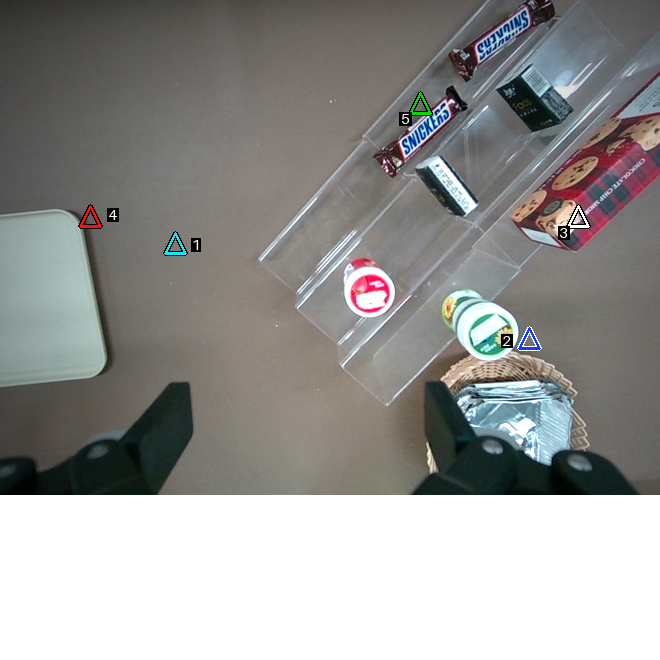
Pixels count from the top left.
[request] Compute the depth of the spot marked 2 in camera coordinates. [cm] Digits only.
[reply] 62.1
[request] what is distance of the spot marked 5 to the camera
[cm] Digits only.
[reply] 57.0
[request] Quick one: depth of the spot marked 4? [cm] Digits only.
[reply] 58.0
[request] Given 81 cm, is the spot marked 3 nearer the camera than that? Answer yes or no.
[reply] yes
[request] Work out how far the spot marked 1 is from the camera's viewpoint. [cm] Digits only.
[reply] 59.1
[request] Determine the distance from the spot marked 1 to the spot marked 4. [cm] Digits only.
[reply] 12.2
